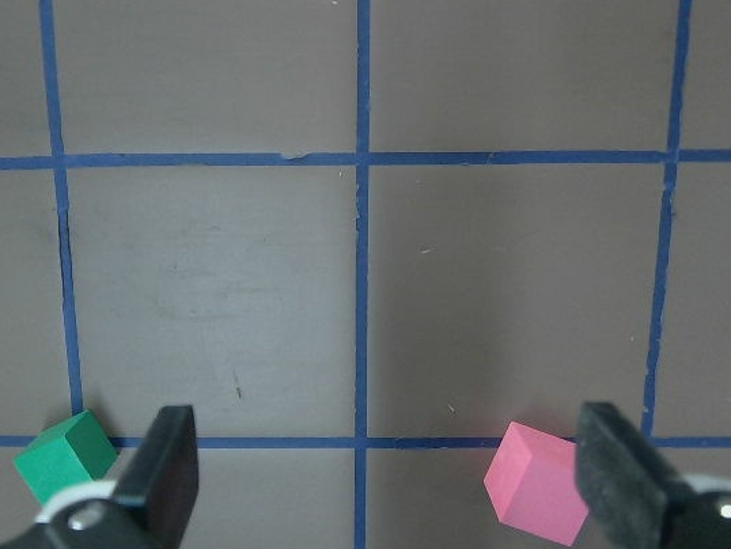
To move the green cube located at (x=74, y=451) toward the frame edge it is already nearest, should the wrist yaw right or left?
Right
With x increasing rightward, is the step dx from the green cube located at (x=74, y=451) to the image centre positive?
Yes
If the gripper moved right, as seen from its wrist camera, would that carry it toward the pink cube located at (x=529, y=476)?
Yes
